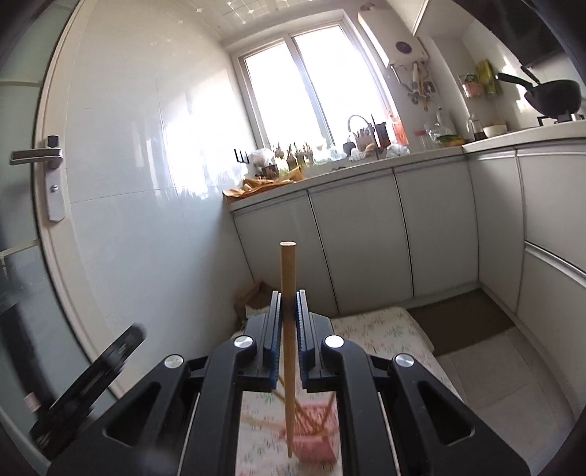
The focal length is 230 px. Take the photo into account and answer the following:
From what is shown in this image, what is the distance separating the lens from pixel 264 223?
41.88 inches

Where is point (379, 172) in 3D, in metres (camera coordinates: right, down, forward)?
(0.389, -0.300, 0.880)

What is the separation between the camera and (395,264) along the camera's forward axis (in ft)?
3.152

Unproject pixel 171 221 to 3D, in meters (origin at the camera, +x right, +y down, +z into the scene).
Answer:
(-0.401, -0.073, 0.700)

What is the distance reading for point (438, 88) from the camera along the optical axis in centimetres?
101.9

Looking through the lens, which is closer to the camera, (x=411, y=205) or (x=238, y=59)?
(x=411, y=205)

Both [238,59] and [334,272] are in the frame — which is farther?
[238,59]

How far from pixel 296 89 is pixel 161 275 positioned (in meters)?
1.600

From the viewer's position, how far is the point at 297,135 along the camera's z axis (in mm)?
1550

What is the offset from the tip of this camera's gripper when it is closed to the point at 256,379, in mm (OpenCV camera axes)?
(-12, 10, -62)

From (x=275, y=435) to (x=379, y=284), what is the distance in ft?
2.767

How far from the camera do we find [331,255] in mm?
1023

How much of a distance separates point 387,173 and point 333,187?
249 mm

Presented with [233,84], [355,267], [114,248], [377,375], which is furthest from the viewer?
[233,84]

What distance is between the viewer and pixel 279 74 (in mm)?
1454

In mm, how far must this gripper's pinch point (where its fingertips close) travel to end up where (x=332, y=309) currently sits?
1029

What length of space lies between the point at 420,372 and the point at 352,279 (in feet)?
3.317

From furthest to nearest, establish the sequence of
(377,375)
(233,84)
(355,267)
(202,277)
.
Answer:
(233,84) > (355,267) > (202,277) > (377,375)

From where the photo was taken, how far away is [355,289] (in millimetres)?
1035

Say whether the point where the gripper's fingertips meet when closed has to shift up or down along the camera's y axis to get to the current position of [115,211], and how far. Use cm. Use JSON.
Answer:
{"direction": "up", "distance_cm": 12.3}

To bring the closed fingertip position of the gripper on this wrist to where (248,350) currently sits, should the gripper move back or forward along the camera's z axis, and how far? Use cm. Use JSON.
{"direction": "back", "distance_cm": 5.4}

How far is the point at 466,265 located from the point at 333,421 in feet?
3.409

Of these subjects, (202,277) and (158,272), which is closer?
(158,272)

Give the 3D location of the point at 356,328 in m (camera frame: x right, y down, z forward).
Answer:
(0.191, 0.242, 0.585)

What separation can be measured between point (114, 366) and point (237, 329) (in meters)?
0.865

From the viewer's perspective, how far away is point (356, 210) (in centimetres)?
94.6

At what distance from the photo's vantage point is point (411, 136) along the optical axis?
121.2cm
